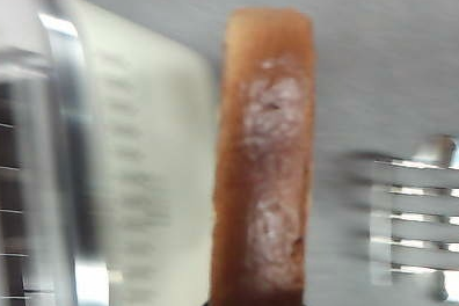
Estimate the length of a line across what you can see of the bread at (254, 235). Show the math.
True size ≈ 1.6 cm
Edges: (214, 233), (304, 239)
Apparent size = √((304 − 214)² + (239 − 233)²) = 90 px
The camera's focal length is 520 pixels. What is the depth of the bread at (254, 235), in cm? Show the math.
Depth = focal length × true size ÷ apparent size = 520 × 1.6 ÷ 90 = 9.2 cm
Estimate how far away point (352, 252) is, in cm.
39.6
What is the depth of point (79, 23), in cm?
27.6
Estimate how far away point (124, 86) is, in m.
0.30
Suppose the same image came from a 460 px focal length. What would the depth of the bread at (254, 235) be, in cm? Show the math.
Depth = focal length × true size ÷ apparent size = 460 × 1.6 ÷ 90 = 8.2 cm
